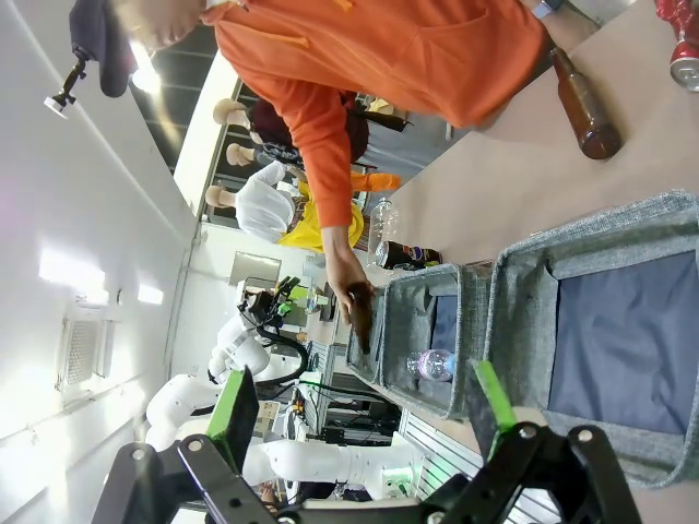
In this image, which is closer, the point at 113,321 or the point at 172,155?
the point at 113,321

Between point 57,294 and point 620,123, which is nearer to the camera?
point 620,123

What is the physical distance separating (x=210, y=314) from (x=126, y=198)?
262.1cm

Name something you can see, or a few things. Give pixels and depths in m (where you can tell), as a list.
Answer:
- red can (683, 44)
- black can (410, 255): 0.792 m

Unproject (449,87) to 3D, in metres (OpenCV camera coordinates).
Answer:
(0.173, -0.317, 0.624)

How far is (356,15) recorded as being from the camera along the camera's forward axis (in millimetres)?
533

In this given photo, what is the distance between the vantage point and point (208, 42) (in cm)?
478.8

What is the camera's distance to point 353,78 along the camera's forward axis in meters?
0.646

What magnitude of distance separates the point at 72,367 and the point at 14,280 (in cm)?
103.4

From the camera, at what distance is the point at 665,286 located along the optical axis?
28.1 centimetres

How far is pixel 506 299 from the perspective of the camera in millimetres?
463

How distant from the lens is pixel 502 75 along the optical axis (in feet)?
1.970

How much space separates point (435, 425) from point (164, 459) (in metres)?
0.668

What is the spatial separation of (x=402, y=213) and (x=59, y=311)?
2.431 m

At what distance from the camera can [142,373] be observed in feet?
13.410

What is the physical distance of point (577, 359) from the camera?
15.14 inches

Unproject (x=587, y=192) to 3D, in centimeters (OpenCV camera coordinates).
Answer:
(29.1, -9.5, 42.0)

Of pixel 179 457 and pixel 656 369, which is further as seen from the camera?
pixel 656 369
